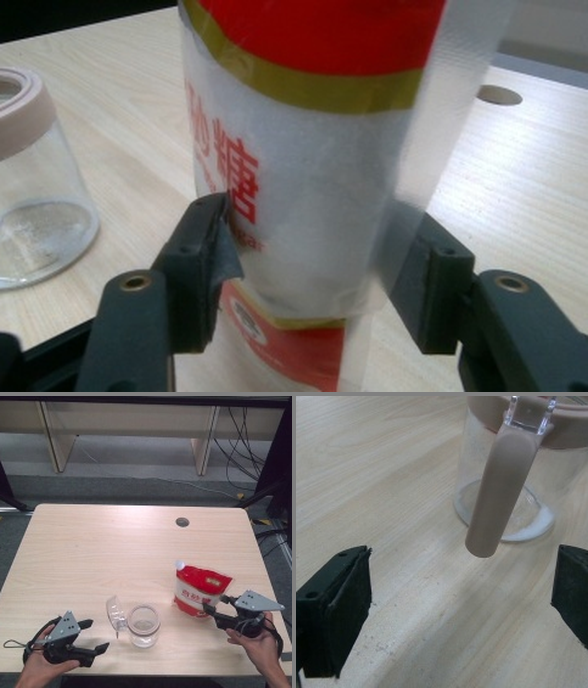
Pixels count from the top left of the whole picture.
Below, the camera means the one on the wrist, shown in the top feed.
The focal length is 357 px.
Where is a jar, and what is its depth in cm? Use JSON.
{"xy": [5, 187], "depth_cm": 15.8}
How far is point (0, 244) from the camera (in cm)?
17.1
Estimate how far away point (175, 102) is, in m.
0.361
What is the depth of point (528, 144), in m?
0.294
